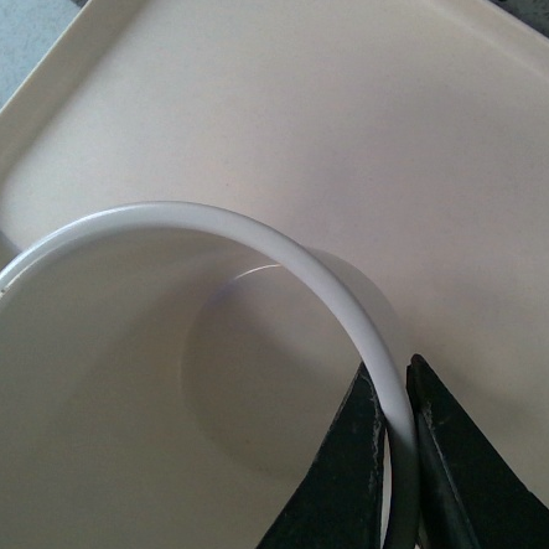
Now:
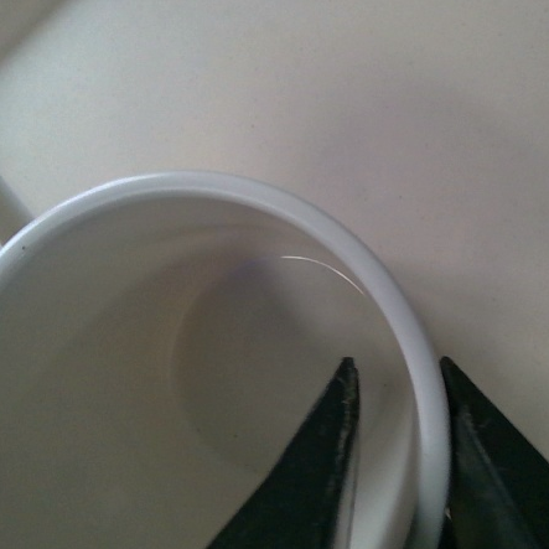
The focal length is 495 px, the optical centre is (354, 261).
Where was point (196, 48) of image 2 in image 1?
[173, 127]
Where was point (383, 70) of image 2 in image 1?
[327, 122]
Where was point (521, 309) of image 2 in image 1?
[467, 304]
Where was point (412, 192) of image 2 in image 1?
[363, 219]
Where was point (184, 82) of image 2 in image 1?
[166, 156]
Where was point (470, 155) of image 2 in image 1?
[407, 181]
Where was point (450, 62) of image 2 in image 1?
[380, 108]
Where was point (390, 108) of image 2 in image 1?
[337, 152]
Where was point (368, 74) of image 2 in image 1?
[315, 128]
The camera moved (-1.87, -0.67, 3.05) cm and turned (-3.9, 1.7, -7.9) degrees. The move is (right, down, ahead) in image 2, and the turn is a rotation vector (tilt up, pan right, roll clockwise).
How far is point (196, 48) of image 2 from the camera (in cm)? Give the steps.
Same point in image 1: (173, 127)
Lens distortion: small
With the camera's turn undone = (173, 127) rotated by (3.9, -1.7, 7.9) degrees = (175, 63)
Shift in x = 175 − 196 = -21 px
Pixels from centre = 175 − 354 = -179 px
Depth = (focal length × move right − pixels from centre × move ahead) ÷ shift = (495 × (-1.87) − (-179) × 3.05) ÷ (-21) = (-925.65 − (-545.95)) ÷ (-21) = -379.7 ÷ (-21) = 18.1 cm
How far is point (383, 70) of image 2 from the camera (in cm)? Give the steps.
Same point in image 1: (327, 122)
Lens distortion: small
With the camera's turn undone = (327, 122) rotated by (3.9, -1.7, 7.9) degrees = (334, 81)
Shift in x = 334 − 383 = -49 px
Pixels from centre = 334 − 354 = -20 px
Depth = (focal length × move right − pixels from centre × move ahead) ÷ shift = (495 × (-1.87) − (-20) × 3.05) ÷ (-49) = (-925.65 − (-61)) ÷ (-49) = -864.65 ÷ (-49) = 17.6 cm
